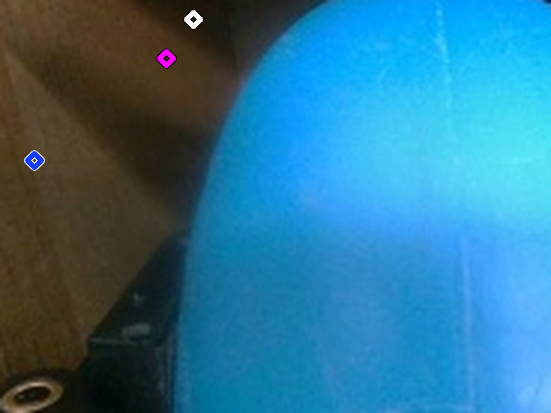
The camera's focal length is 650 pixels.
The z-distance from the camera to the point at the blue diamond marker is 9.3 centimeters.
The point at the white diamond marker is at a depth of 17.5 centimeters.
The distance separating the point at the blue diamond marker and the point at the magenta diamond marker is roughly 6.3 centimeters.
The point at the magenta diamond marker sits 15.0 centimeters from the camera.
